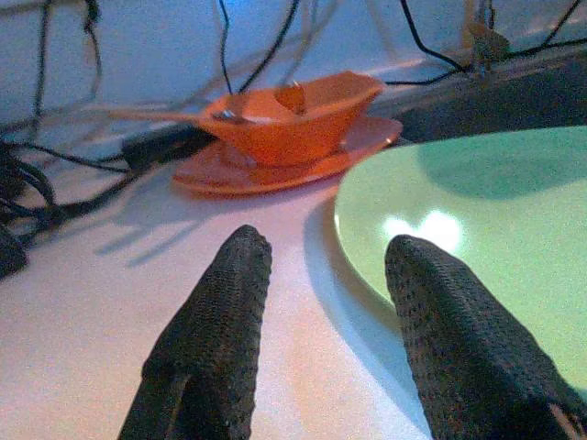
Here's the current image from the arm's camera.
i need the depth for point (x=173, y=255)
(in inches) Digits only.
10
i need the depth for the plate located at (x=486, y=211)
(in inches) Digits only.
9
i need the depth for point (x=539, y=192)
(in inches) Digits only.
9
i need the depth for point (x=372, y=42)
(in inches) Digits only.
21
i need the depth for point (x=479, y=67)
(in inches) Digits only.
22
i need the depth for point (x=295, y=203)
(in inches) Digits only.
11
